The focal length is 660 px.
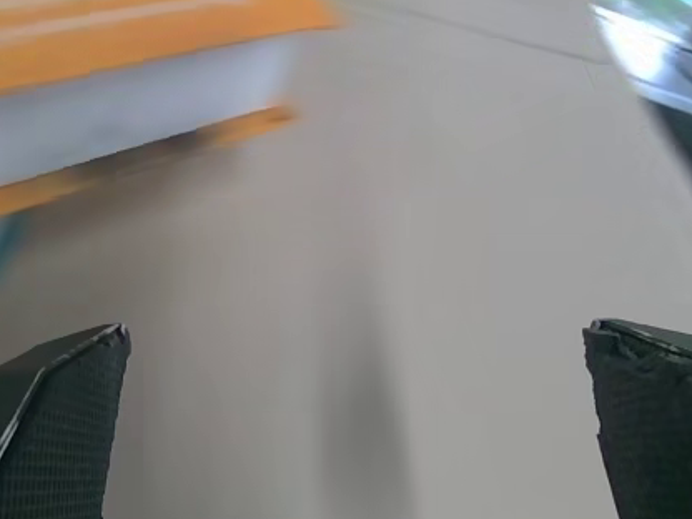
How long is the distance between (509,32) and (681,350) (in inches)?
9.64

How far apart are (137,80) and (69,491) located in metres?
0.080

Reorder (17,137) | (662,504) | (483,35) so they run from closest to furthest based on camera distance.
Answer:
(662,504) → (17,137) → (483,35)

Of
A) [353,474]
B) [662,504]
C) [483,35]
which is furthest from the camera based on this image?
[483,35]

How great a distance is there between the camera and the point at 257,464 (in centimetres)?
13.6

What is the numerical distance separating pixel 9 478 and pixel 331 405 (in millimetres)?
97

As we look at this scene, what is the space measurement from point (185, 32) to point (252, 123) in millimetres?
31

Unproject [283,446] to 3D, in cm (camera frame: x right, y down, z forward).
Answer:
(-1.4, 4.1, 14.1)

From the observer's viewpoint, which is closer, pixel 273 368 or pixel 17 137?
pixel 17 137

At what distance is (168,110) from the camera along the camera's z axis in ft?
0.446

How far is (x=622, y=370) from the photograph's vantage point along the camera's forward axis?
9.2 cm

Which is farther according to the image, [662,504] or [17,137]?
[17,137]

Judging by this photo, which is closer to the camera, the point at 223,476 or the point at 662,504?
the point at 662,504

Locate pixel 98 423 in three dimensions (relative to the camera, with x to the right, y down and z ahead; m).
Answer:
(-0.033, 0.022, 0.084)

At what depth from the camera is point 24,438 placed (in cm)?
6.3

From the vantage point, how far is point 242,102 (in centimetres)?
15.0

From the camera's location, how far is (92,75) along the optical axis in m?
0.115

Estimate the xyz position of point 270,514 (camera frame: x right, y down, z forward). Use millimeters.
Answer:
(-16, 52, 131)

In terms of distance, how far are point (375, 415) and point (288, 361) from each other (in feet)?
0.079

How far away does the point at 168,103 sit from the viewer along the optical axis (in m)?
0.134

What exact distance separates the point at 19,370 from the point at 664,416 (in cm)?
7.7

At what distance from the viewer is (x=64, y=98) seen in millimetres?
115

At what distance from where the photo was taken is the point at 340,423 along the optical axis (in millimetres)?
150
